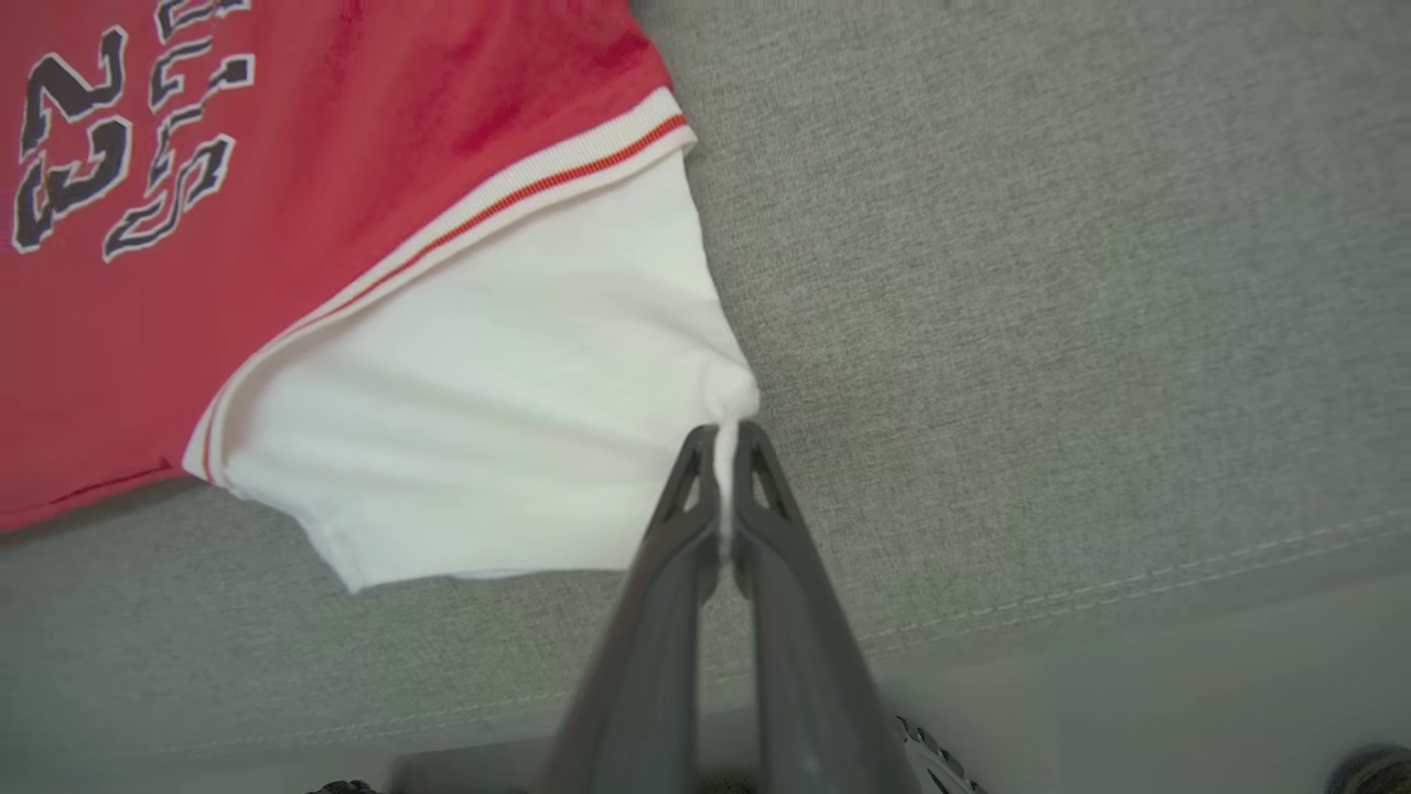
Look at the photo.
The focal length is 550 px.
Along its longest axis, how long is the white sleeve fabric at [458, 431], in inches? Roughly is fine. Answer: 5in
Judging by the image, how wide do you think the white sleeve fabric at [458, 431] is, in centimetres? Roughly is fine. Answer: 9cm
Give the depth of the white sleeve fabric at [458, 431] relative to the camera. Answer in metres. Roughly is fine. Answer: 0.14m
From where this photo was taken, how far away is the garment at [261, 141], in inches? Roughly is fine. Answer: 6in
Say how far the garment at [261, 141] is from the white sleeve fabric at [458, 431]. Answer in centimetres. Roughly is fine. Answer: 11cm
